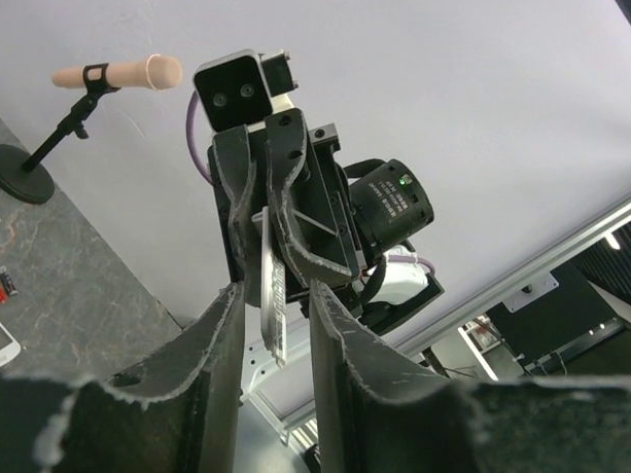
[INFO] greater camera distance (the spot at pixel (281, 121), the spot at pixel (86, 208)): spot at pixel (86, 208)
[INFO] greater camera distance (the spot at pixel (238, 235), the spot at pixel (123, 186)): spot at pixel (123, 186)
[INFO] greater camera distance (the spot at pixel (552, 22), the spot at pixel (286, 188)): spot at pixel (552, 22)
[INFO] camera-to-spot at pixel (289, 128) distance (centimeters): 24.0
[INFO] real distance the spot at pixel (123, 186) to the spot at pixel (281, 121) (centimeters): 68.8
